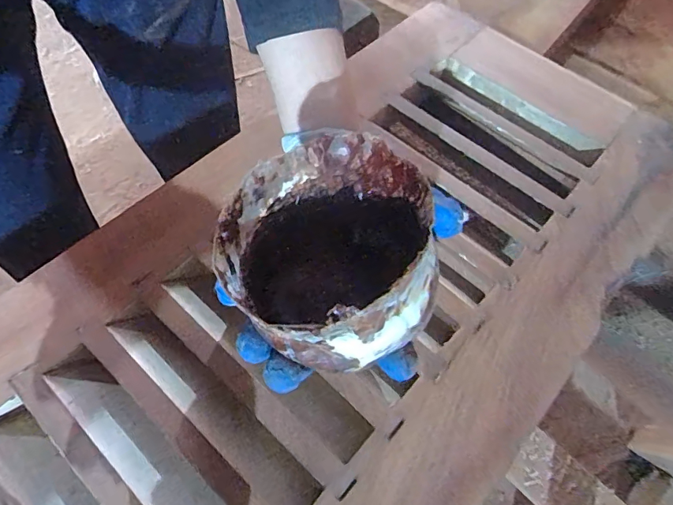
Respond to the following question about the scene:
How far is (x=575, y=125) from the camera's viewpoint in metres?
0.369

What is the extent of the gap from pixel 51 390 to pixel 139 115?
0.436m

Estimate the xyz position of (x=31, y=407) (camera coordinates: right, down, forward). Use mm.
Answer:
(-165, 84, 241)

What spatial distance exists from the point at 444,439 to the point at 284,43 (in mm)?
256

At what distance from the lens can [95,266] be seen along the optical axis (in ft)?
0.926

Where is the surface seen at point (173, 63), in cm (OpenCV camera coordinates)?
(-19.1, -22.2, 52.2)

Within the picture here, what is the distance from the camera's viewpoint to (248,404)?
24.8cm

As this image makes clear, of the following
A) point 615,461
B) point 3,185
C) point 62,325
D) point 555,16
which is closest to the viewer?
point 62,325

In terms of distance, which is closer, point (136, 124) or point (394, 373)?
point (394, 373)

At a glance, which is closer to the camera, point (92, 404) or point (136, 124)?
point (92, 404)

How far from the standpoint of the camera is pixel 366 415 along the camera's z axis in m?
0.247

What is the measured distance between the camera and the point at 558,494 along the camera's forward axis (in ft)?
2.522

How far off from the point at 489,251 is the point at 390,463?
157mm

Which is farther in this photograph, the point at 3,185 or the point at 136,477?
the point at 3,185

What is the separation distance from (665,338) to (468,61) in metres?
0.308

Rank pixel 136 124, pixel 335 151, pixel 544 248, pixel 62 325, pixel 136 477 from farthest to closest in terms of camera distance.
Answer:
1. pixel 136 124
2. pixel 544 248
3. pixel 62 325
4. pixel 136 477
5. pixel 335 151

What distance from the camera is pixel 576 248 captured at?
30.6cm

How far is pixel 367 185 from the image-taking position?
220 mm

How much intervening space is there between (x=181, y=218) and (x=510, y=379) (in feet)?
0.767

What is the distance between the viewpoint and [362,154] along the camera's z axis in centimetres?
20.2

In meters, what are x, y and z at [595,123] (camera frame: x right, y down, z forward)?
(0.215, -0.107, 0.369)

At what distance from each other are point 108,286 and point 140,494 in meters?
0.122

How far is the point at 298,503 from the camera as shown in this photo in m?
0.226
